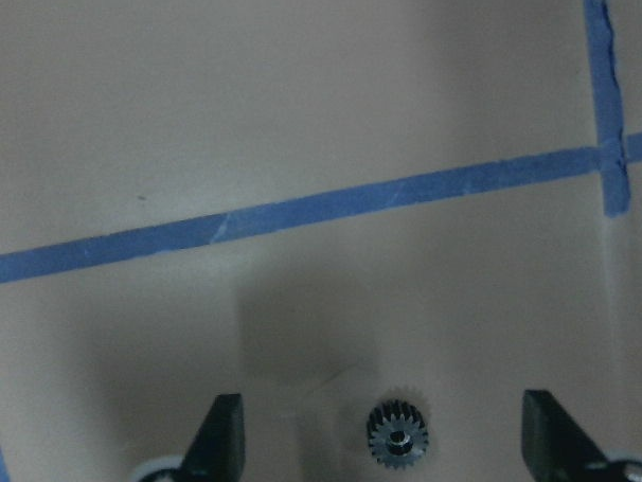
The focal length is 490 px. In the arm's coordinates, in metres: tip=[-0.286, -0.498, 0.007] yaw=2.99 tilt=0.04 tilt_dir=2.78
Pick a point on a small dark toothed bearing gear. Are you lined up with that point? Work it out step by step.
Small dark toothed bearing gear: at (396, 435)
Going straight down, the gripper lands at: (373, 377)
Error right in the picture ≈ 0.007 m
Error up in the picture ≈ -0.021 m
Picture right, in the arm's axes = (cos(yaw), sin(yaw)) = (cos(2.99), sin(2.99)) = (-0.989, 0.151)
Picture up, in the arm's axes = (-sin(yaw), cos(yaw)) = (-0.151, -0.989)
Move = error right · picture right + error up · picture up = 0.007 · (-0.989, 0.151) + (-0.021) · (-0.151, -0.989) = (-0.004, 0.022) m
Goal = tip + move = (-0.286, -0.498) + (-0.004, 0.022) = (-0.290, -0.476) m
Length of the move = √((-0.004)² + 0.022²) = 0.022 m
Lined up (within 0.02 m)? 0.022 ≥ 0.02, so no
